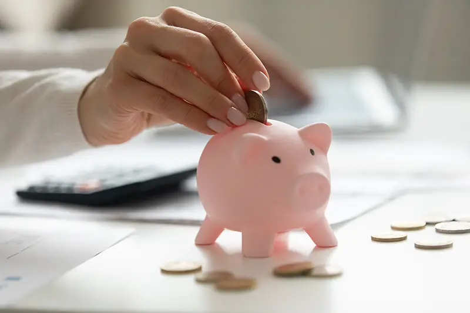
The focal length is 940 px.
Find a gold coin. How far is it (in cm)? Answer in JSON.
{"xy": [181, 267], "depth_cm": 50.5}
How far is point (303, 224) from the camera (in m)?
0.54
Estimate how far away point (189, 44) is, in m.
0.58
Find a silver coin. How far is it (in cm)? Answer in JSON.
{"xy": [256, 107], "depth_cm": 55.6}
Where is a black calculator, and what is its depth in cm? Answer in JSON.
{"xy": [106, 185], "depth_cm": 69.9}
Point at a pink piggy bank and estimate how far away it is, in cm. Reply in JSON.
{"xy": [266, 184], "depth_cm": 52.4}
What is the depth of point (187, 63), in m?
0.58
